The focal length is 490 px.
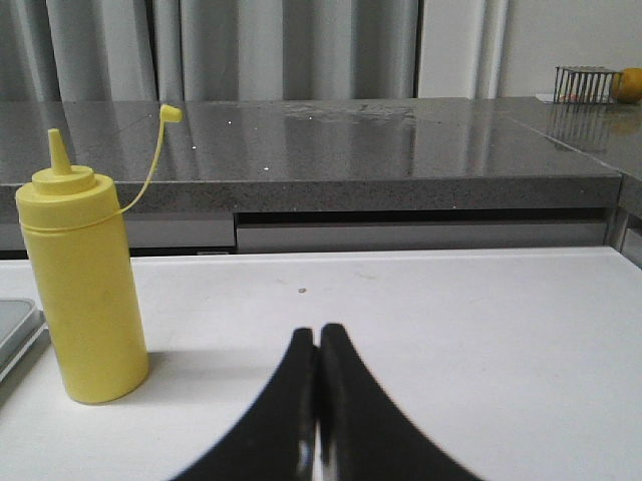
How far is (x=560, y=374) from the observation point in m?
0.399

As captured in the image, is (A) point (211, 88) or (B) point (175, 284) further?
(A) point (211, 88)

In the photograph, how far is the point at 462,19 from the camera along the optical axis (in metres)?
1.077

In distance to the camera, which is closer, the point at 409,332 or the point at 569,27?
the point at 409,332

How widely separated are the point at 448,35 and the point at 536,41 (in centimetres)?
19.4

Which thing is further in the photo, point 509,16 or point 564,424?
point 509,16

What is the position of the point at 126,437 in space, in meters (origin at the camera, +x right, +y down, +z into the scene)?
(-0.131, 0.143, 0.343)

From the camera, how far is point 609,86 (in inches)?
40.43

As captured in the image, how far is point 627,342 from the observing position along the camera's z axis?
0.436 m

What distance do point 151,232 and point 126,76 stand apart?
0.659 m

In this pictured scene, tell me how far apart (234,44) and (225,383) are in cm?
94.7

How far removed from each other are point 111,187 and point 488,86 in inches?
39.00

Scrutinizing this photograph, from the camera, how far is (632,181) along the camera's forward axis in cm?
56.2

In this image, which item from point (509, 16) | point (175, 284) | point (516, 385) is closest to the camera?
point (516, 385)

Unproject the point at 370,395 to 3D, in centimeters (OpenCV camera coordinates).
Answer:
(0.9, 2.8, 8.3)

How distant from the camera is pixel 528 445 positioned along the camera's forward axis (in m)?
0.334

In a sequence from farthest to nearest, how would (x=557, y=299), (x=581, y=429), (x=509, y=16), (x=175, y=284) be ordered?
(x=509, y=16), (x=175, y=284), (x=557, y=299), (x=581, y=429)

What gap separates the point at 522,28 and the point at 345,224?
0.767m

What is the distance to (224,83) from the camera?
1.170 m

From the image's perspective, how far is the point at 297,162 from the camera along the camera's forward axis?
638mm

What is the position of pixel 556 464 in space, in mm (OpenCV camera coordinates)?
(153, 151, 320)

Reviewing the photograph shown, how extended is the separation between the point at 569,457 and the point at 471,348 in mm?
119

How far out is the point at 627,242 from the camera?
0.585 meters
